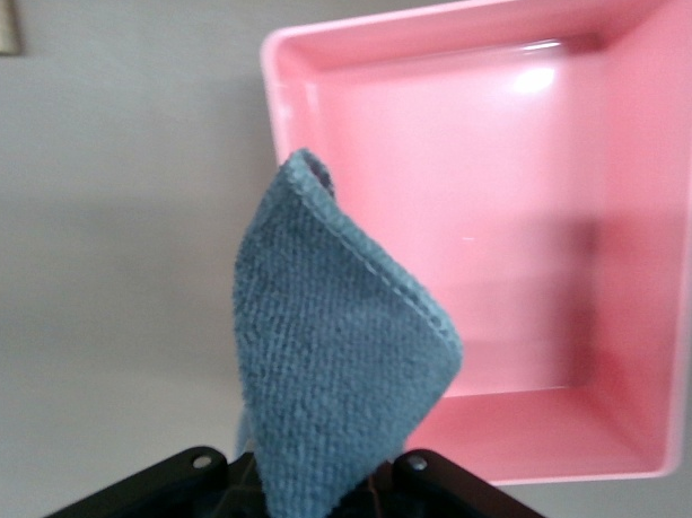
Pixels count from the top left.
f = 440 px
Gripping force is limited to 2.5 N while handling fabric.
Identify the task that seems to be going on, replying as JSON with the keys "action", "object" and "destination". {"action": "place", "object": "blue cloth", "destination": "pink bin"}
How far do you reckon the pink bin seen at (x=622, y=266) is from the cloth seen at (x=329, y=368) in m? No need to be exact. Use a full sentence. The 3D distance between the pink bin seen at (x=622, y=266) and the cloth seen at (x=329, y=368) comes to 0.32 m.
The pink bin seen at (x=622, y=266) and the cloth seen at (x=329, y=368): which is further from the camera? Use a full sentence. Looking at the pink bin seen at (x=622, y=266) and the cloth seen at (x=329, y=368), the one further back is the pink bin.
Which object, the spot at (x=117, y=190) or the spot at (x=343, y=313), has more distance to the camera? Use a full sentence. Between the spot at (x=343, y=313) and the spot at (x=117, y=190), the one that lies farther from the camera is the spot at (x=117, y=190).
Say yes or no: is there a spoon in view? No, there isn't.
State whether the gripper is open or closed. The gripper is closed on a cloth.
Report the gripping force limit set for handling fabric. The gripping force limit is 2.5 N.
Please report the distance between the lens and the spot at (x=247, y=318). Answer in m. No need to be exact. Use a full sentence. The distance from the camera to the spot at (x=247, y=318) is 0.10 m.
